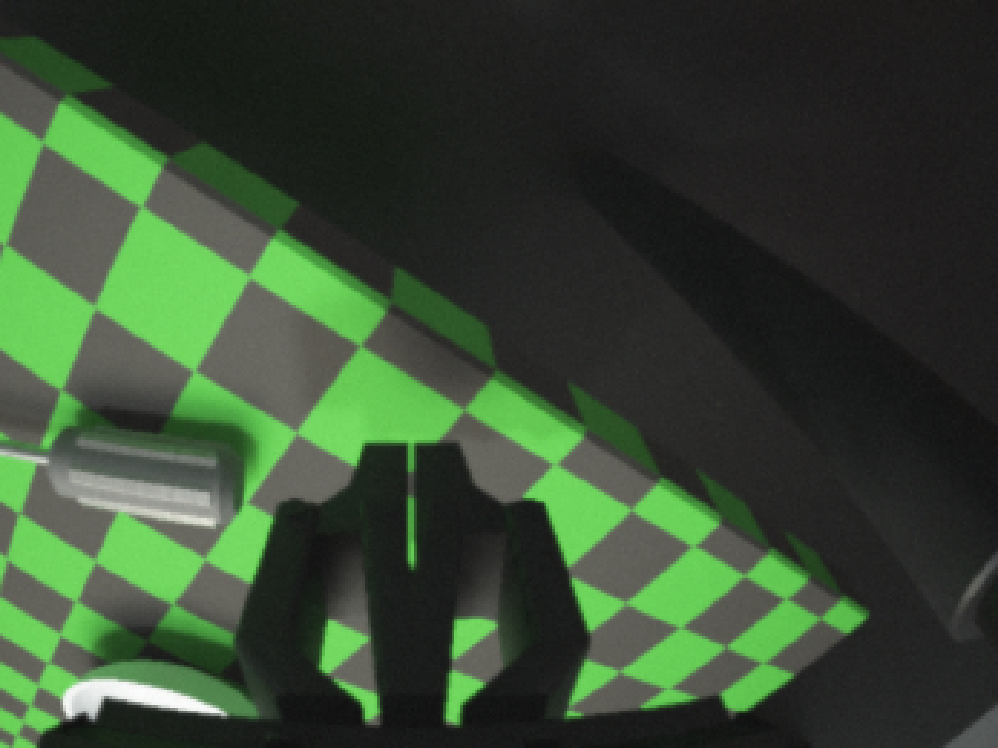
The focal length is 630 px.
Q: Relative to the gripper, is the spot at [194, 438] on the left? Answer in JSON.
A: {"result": true}
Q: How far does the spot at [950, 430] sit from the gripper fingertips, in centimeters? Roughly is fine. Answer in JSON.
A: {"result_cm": 29}
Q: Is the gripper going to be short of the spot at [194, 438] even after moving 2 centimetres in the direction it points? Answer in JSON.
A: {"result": true}
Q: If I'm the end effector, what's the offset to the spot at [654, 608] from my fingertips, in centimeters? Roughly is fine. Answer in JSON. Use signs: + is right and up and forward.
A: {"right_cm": 9, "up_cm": -9, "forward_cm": 3}
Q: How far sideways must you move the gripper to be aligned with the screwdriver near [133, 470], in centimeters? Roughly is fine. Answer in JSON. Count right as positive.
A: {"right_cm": -7}
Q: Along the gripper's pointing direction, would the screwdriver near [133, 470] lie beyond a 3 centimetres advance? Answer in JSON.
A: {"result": false}
